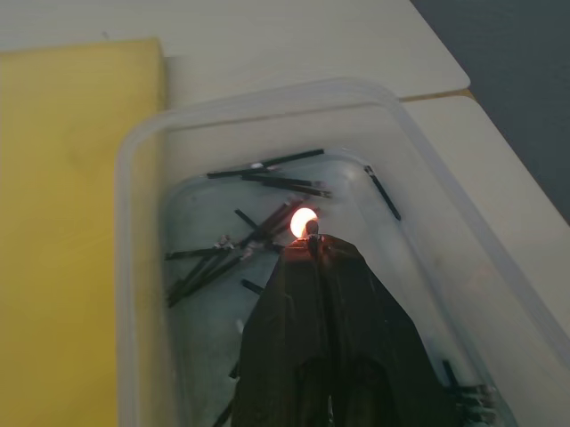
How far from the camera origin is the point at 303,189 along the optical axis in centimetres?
21.0

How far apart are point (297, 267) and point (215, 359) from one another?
0.106 metres

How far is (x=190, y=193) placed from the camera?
0.665 ft

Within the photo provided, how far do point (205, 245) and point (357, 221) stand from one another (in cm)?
8.8

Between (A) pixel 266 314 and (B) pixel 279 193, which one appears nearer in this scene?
(A) pixel 266 314

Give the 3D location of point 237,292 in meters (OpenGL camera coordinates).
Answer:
(-0.024, -0.041, -0.175)

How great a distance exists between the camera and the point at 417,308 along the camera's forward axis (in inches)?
7.09

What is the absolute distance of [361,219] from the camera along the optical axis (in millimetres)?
204

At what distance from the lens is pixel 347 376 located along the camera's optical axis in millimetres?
62

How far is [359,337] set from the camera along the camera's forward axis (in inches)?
2.45

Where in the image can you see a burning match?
(303, 221)

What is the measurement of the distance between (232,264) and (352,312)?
4.83 inches

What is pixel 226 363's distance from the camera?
16.0cm

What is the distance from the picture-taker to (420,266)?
0.623 feet

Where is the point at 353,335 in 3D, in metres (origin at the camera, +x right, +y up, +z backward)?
(0.012, -0.023, -0.062)

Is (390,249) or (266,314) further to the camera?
(390,249)

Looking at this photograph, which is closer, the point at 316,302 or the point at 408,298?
the point at 316,302

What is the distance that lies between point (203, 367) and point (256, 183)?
4.11 inches
